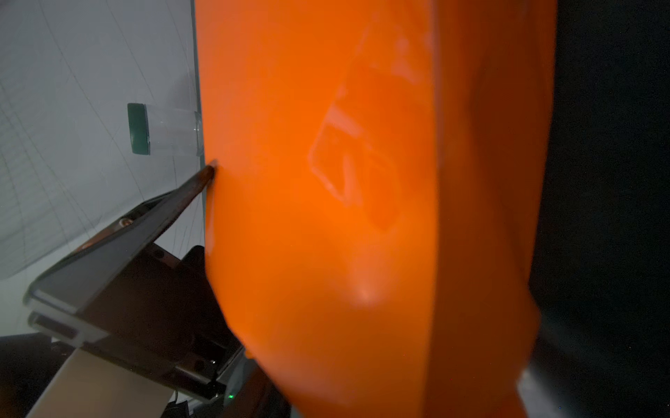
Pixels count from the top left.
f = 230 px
Taking depth into account, the point at 190,347 and the point at 568,187 are 7.5 in apart.
Looking through the camera, the point at 583,65 is about 2.8 in away.
The camera sees the point at 546,263 at a depth of 3.2 in.
